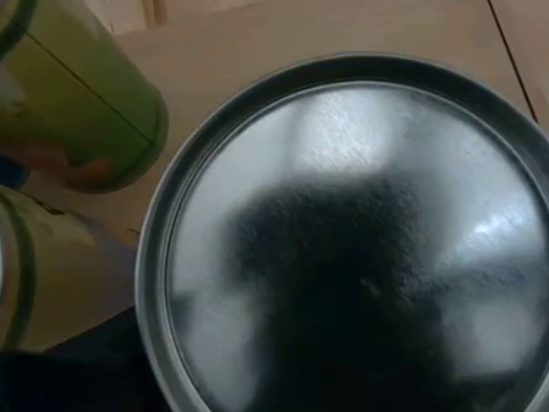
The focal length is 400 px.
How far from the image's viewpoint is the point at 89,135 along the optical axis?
0.163 m

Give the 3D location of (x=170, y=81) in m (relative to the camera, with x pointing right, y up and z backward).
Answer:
(-0.053, 0.065, -0.215)

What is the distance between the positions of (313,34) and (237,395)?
191mm

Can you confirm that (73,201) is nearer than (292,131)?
No

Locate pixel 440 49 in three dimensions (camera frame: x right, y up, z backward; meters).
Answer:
(0.085, 0.080, -0.195)

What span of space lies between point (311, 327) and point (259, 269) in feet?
0.040

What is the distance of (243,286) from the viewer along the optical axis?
6.3 cm

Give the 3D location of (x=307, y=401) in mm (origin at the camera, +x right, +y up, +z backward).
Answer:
(5, -30, -60)

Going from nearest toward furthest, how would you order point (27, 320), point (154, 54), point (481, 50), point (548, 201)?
point (548, 201), point (27, 320), point (481, 50), point (154, 54)

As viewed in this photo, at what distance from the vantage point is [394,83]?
0.207 feet

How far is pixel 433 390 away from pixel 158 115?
0.582 feet

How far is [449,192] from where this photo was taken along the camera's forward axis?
6.1 centimetres

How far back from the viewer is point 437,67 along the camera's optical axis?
5.9 centimetres

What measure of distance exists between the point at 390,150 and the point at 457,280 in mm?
23

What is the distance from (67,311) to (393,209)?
9.1 centimetres

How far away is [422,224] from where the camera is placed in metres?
0.061

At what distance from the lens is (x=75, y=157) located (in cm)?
16.8

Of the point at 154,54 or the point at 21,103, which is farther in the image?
the point at 154,54

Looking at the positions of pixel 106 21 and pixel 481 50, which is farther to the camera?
pixel 106 21

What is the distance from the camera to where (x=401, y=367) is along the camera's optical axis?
0.192ft

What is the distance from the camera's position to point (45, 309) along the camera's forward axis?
0.332 feet

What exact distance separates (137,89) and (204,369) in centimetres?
14.8

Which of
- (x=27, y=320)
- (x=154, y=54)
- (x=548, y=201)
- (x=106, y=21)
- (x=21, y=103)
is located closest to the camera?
(x=548, y=201)
